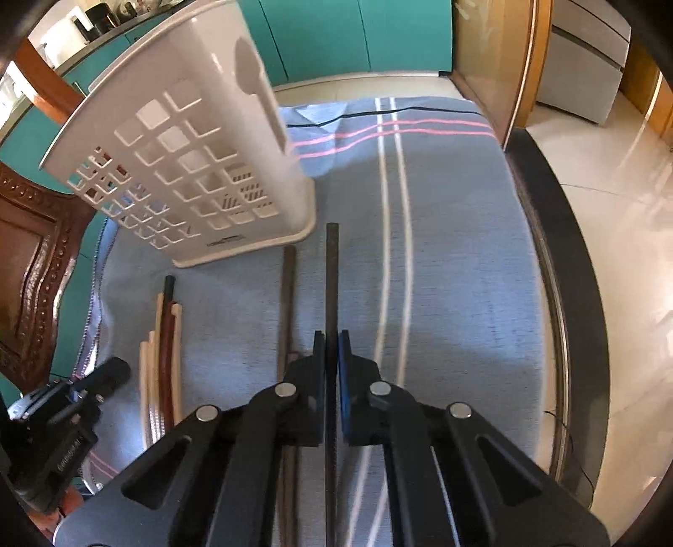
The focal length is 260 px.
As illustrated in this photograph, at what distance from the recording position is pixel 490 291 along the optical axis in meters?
0.14

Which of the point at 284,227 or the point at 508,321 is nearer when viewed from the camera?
the point at 508,321

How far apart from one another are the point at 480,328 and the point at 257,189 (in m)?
0.16

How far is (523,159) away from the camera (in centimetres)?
70.6

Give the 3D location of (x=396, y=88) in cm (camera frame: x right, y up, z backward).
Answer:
(31.0, 89.5, -98.3)

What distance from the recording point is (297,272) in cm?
18.4

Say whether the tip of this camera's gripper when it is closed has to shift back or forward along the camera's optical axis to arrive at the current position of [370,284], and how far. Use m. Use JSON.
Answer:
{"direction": "forward", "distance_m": 0.037}

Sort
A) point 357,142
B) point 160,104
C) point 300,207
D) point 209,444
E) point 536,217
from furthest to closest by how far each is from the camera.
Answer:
point 536,217 → point 357,142 → point 300,207 → point 160,104 → point 209,444

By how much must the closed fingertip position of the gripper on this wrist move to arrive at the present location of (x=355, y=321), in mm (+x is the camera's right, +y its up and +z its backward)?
(13, 7, -31)

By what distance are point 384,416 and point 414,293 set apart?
0.312ft

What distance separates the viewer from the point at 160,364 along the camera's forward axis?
172 mm

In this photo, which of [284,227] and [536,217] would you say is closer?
[284,227]

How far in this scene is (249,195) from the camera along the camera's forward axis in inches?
6.22

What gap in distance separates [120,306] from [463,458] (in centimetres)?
31.3

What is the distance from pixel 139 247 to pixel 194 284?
0.11m

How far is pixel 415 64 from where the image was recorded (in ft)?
3.12

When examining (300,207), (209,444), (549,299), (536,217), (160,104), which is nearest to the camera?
(209,444)

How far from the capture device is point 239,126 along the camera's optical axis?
10.7 cm

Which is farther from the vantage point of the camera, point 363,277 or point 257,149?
point 363,277

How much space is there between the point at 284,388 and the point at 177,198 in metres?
0.14

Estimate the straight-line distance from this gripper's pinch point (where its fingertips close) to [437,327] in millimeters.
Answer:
64

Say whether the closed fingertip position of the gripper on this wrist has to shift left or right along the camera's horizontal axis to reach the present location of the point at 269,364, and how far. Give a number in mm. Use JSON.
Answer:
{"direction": "left", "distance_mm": 43}

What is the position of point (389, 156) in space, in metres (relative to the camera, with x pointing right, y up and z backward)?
(0.047, 0.096, -0.194)

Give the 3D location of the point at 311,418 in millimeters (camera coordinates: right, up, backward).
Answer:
(-7, -47, -74)

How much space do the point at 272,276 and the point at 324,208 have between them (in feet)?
0.22

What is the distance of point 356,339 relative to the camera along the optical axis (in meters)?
0.16

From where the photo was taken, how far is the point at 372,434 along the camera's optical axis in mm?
69
